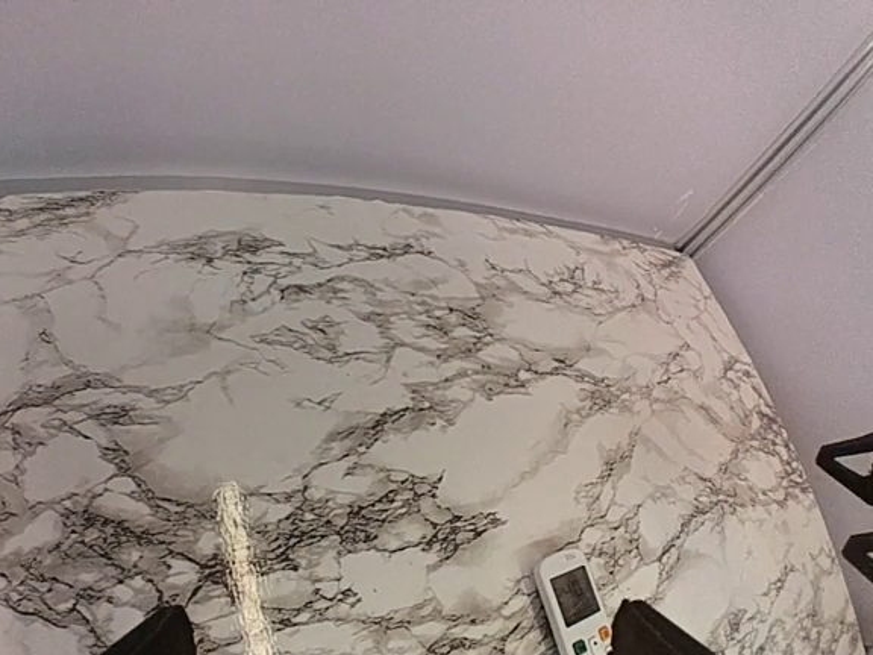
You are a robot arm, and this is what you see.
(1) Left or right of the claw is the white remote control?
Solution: Right
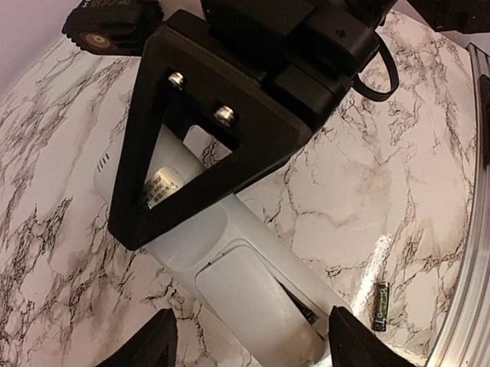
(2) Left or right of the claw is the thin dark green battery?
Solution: Right
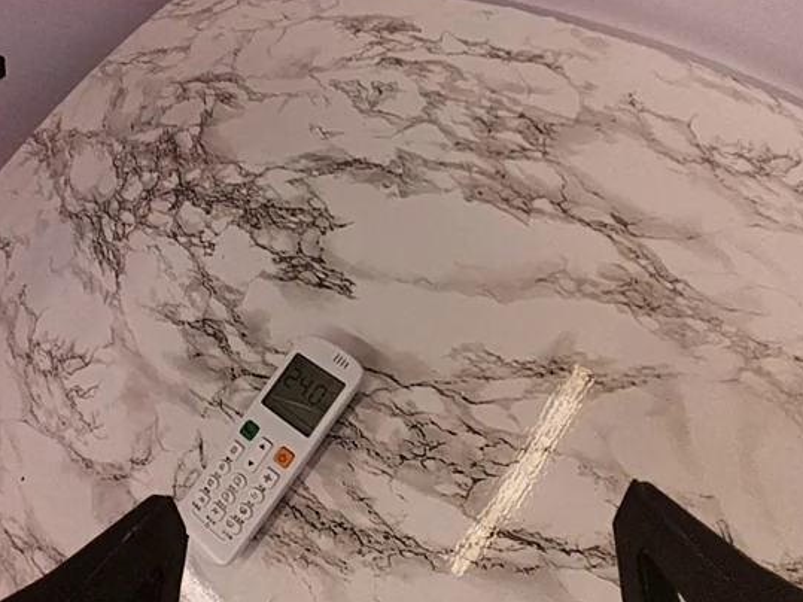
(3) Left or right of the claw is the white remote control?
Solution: Left
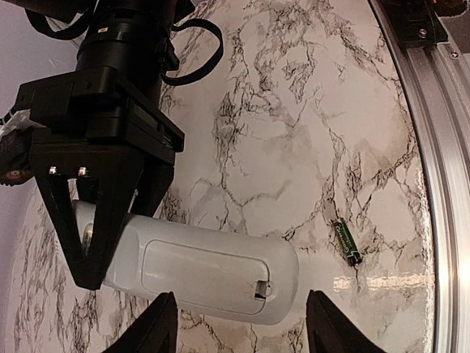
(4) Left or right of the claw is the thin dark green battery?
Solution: Right
